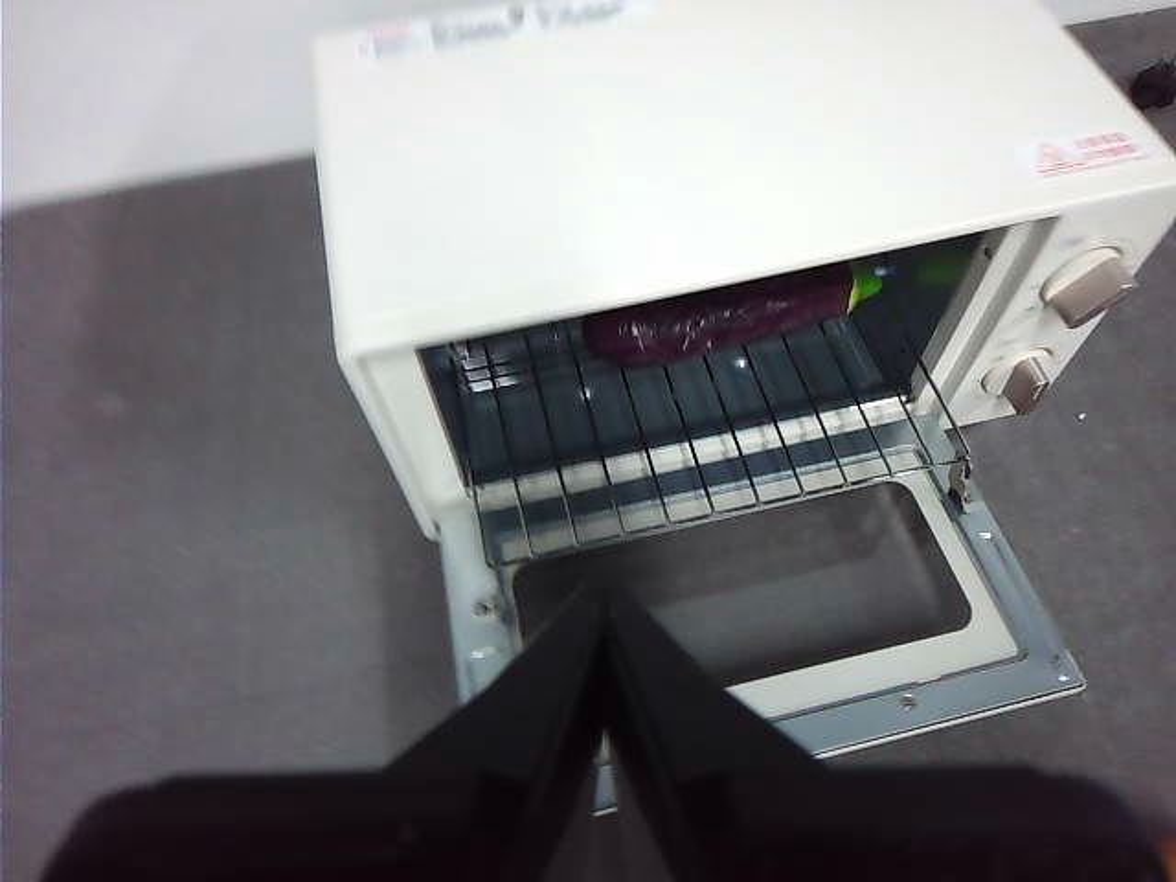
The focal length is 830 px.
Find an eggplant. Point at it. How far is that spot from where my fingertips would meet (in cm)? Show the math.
Where the fingertips would meet: pixel (608, 643), depth ≈ 12.3 cm
Eggplant: pixel (717, 324), depth ≈ 42.9 cm
Forward = object depth - fingertip depth = 42.9 - 12.3 = 30.6 cm
Right of the fingertips ≈ 5.8 cm
Down from the fingertips ≈ -9.1 cm
Distance = √(forward² + right² + down²) = √(30.6² + 5.8² + (-9.1)²) = 32.4 cm
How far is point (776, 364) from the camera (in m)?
0.508
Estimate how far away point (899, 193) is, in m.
0.342
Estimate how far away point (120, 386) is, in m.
0.560
